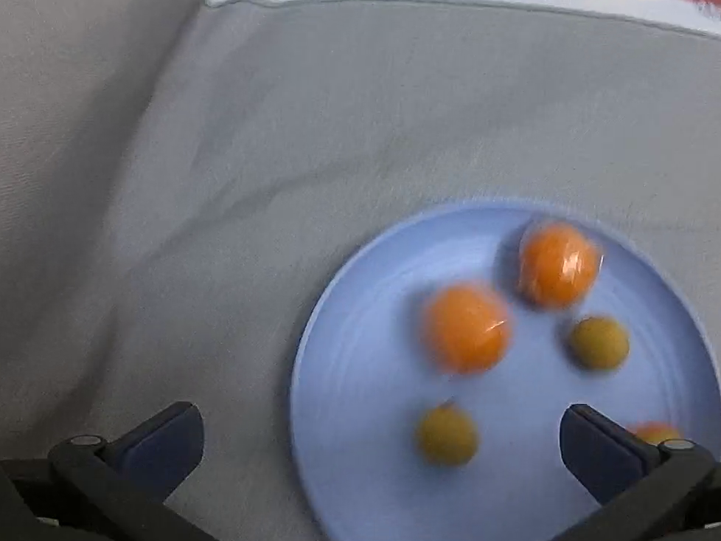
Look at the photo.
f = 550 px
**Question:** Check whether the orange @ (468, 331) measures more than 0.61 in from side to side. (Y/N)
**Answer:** Y

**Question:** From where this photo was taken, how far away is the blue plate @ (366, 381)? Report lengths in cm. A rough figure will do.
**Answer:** Maybe 24 cm.

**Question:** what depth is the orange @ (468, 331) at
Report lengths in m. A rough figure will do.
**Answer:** 0.24 m or so.

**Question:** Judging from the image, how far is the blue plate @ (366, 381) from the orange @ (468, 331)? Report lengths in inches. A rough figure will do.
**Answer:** Close to 2 in.

